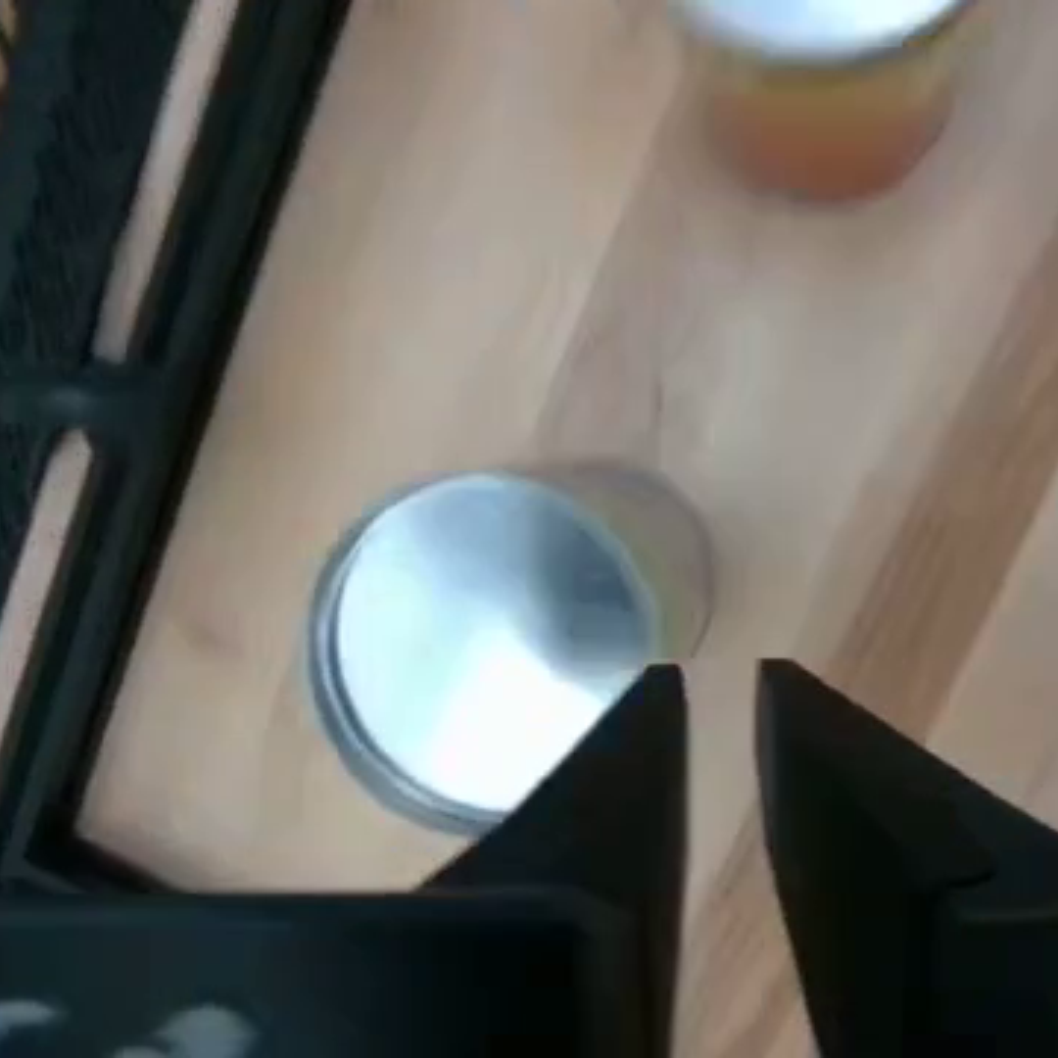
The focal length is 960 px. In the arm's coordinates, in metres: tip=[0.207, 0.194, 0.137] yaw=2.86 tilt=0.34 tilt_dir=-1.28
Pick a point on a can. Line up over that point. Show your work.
Can: pixel (827, 74)
Where the gripper would land: (777, 574)
Offset right in the image ≈ 0.013 m
Offset up in the image ≈ 0.093 m
Image right, in the arm's axes = (cos(yaw), sin(yaw)) = (cos(2.86), sin(2.86)) = (-0.961, 0.278)
Image up, in the arm's axes = (-sin(yaw), cos(yaw)) = (-0.278, -0.961)
Move = offset right · image right + offset up · image up = 0.013 · (-0.961, 0.278) + 0.093 · (-0.278, -0.961) = (-0.038, -0.086) m
New position = tip + move = (0.207, 0.194) + (-0.038, -0.086) = (0.169, 0.108) m
Distance to move = √((-0.038)² + (-0.086)²) = 0.094 m
Lined up to begin with (within 0.02 m)? 0.094 ≥ 0.02, so no
